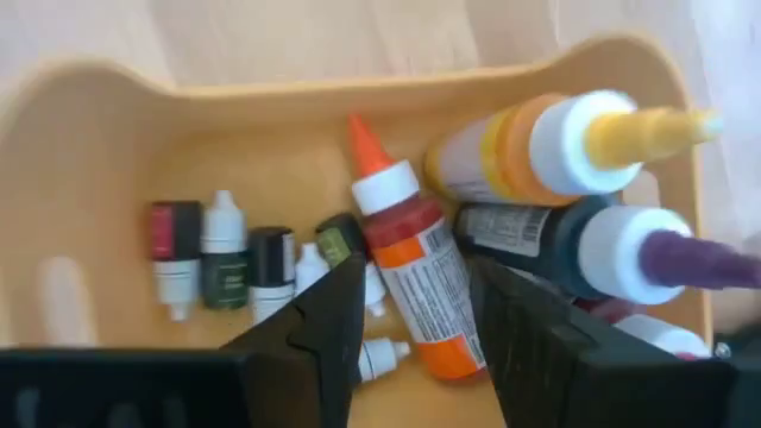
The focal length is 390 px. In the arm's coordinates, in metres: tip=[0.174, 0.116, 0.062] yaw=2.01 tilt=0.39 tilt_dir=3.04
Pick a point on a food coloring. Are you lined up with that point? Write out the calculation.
Food coloring: pixel (404, 243)
Spot straight below the gripper: (382, 258)
Error right in the image ≈ 0.008 m
Error up in the image ≈ 0.006 m
Image right, in the arm's axes = (cos(yaw), sin(yaw)) = (cos(2.01), sin(2.01)) = (-0.425, 0.905)
Image up, in the arm's axes = (-sin(yaw), cos(yaw)) = (-0.905, -0.425)
Move = error right * image right + error up * image up = 0.008 * (-0.425, 0.905) + 0.006 * (-0.905, -0.425) = (-0.009, 0.005) m
Target = tip + move = (0.174, 0.116) + (-0.009, 0.005) = (0.165, 0.121) m
Distance to move = sqrt((-0.009)^2 + 0.005^2) = 0.010 m
Lined up (within 0.02 m)? 0.010 < 0.02, so yes
